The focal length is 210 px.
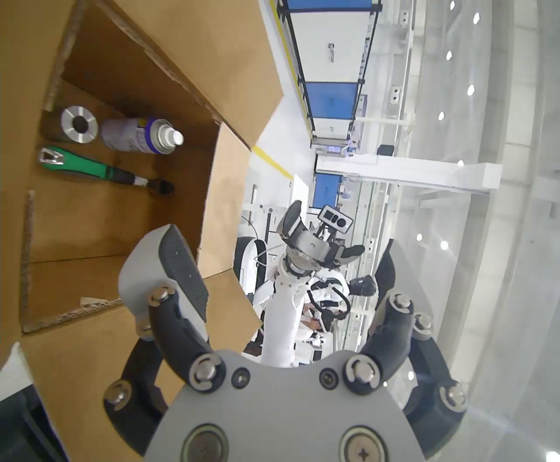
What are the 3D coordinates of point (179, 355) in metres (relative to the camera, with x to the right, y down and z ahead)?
(-0.033, 0.038, 0.063)

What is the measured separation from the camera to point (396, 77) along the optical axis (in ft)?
16.520

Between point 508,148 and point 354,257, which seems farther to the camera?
point 508,148

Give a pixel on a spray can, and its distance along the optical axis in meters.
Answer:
(137,134), 0.255 meters

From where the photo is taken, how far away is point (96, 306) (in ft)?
0.547

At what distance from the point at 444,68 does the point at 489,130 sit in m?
2.192

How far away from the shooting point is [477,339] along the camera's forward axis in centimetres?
445.3

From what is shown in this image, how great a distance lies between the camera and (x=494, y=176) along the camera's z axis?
3985 millimetres

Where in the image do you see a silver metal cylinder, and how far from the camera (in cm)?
[78,124], 21.4 cm

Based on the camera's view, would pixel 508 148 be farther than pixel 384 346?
Yes

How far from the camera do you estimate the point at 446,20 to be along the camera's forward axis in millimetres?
4515

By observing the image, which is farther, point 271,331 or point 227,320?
point 271,331

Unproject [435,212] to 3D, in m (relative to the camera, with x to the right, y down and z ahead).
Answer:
(4.110, -0.501, 5.676)

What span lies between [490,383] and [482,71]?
21.833 feet

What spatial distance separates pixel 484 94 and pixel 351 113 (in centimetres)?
284.4

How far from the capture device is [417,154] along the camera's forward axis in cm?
561.1

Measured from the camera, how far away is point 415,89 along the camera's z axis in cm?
519.5

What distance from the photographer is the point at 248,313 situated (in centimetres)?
37.3

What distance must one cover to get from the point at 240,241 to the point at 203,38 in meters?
1.842
